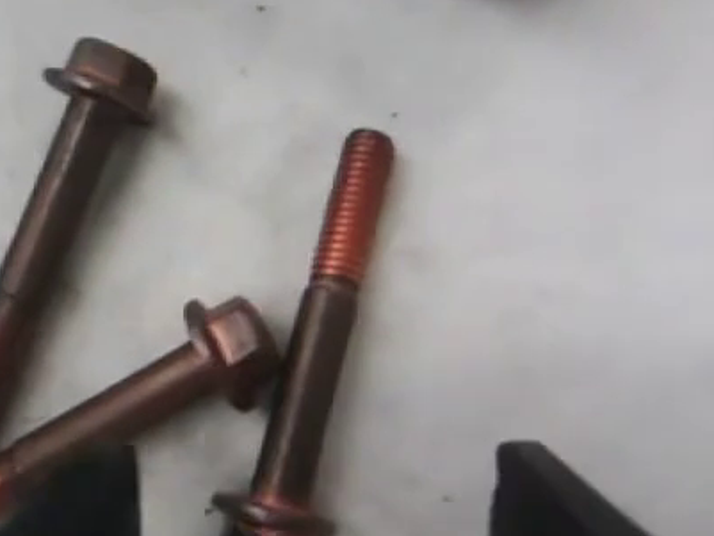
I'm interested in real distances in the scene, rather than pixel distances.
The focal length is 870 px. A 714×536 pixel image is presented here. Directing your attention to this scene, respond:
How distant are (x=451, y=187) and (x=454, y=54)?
25mm

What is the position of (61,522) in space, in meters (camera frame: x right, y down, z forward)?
(-0.031, 0.027, 0.091)

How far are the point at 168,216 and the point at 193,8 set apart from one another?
0.131 feet

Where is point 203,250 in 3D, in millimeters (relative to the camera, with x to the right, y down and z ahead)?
(-28, -3, 155)

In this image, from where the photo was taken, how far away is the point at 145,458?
0.15 meters

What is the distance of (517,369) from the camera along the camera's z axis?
6.01 inches

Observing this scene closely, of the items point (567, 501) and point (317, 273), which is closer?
point (567, 501)

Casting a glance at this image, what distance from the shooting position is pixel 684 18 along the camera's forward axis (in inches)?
6.42

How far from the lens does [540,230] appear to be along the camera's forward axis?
157mm

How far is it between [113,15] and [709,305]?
0.12 metres

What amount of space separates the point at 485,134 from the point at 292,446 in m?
0.07

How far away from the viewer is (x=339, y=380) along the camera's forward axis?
0.485 ft

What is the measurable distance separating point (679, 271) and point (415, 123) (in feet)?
0.17

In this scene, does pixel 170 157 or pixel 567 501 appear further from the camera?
pixel 170 157

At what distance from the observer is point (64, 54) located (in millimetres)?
161

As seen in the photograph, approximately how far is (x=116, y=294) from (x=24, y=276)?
0.64 inches

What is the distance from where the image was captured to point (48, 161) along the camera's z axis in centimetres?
14.6

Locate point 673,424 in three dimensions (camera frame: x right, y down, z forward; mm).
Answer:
(54, 27, 152)

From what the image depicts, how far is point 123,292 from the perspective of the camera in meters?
0.15

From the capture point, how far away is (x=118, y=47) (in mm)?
146

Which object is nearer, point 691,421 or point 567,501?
point 567,501
